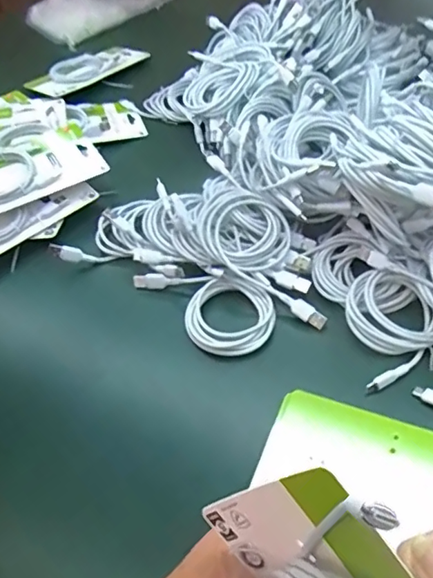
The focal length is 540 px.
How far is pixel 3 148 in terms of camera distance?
63.1cm

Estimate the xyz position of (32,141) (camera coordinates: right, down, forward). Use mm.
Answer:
(-218, -176, 650)

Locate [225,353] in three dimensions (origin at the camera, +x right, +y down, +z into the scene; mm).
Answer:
(8, 55, 475)

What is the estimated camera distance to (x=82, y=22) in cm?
86.7

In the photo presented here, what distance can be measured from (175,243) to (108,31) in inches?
20.43

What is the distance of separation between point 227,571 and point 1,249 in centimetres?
43.4

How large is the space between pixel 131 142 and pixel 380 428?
1.600 ft

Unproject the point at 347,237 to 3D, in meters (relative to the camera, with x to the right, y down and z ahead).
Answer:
(0.127, -0.050, 0.515)

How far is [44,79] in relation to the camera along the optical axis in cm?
80.7

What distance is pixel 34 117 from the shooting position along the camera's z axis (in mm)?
705

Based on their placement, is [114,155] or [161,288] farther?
[114,155]

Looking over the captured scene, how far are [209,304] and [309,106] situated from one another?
0.732ft

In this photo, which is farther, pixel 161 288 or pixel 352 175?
pixel 161 288

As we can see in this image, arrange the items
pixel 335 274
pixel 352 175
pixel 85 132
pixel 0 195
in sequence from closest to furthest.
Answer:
pixel 352 175
pixel 335 274
pixel 0 195
pixel 85 132

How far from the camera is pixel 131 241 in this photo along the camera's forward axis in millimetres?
578

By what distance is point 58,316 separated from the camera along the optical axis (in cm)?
65.5

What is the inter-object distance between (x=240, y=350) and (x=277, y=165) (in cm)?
17.4

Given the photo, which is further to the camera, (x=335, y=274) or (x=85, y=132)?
(x=85, y=132)

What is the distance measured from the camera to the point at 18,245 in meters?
0.60

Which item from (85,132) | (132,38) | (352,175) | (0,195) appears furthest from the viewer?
(132,38)

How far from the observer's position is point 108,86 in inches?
31.10

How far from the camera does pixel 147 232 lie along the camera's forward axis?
1.894 feet

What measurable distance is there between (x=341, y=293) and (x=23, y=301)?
356mm
